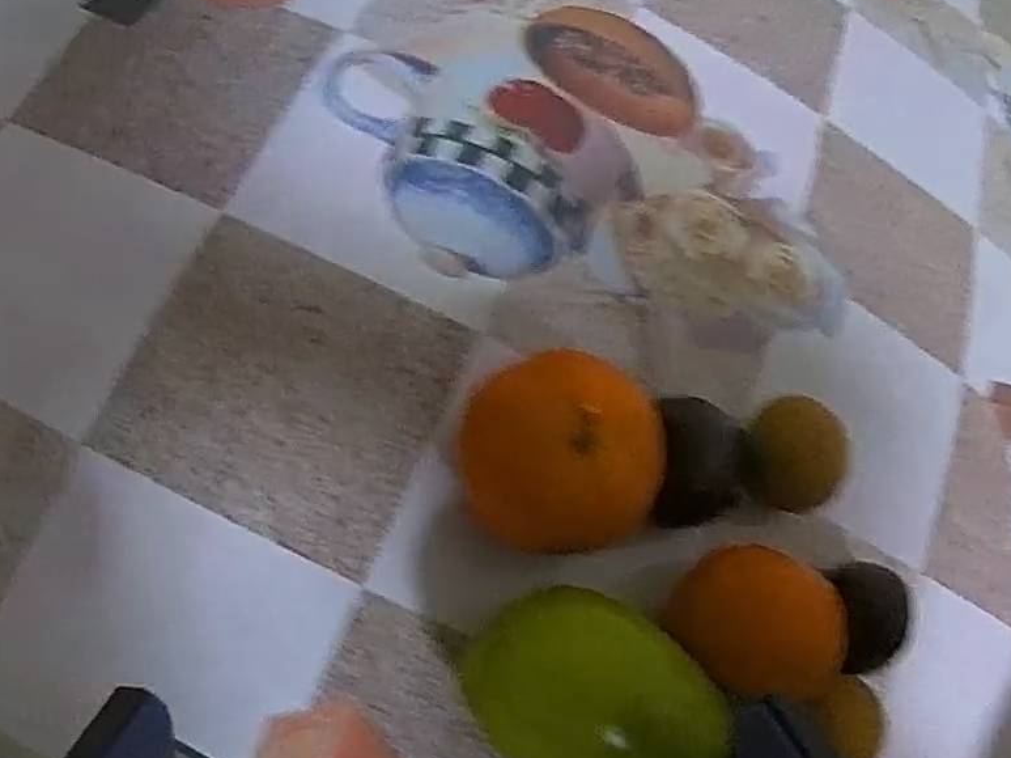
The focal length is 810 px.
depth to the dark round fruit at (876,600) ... 16.0 centimeters
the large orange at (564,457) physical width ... 3.9 centimeters
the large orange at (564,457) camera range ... 14.1 centimeters
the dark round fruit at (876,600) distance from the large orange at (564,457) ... 8.4 centimeters
